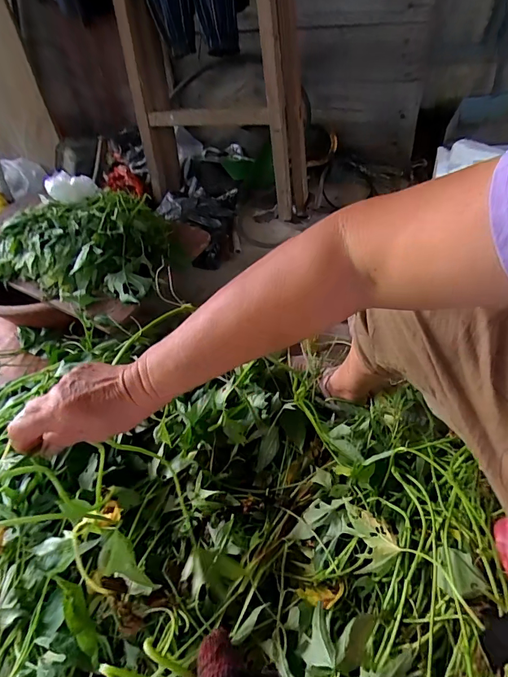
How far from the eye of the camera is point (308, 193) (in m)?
1.434

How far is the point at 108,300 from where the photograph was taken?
106.8 cm

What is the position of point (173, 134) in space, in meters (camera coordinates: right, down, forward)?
(-0.282, -0.720, 1.447)

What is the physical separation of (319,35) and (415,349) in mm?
1389

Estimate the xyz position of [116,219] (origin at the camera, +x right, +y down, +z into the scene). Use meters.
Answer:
(-0.356, -0.310, 1.072)

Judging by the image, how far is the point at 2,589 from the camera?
0.697 metres

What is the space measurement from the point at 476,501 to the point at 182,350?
505 millimetres

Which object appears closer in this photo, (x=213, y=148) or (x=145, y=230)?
(x=145, y=230)

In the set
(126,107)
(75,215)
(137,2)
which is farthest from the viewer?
(126,107)

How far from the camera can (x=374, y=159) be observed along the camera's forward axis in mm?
1534

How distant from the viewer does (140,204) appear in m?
1.207

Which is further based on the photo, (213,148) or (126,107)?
(126,107)

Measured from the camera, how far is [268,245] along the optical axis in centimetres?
143.5

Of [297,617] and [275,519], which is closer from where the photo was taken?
[297,617]

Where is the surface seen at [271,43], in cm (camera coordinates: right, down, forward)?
(5.5, -85.9, 118.0)

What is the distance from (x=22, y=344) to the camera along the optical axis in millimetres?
1238

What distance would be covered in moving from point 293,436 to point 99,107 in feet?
6.068

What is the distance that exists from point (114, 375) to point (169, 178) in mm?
1301

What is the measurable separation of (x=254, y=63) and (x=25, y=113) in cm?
94.1

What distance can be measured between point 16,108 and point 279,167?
1112mm

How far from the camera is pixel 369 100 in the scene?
146.4cm

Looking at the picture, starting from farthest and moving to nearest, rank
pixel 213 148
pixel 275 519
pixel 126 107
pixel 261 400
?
pixel 126 107 → pixel 213 148 → pixel 261 400 → pixel 275 519

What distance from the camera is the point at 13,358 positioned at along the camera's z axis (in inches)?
45.48
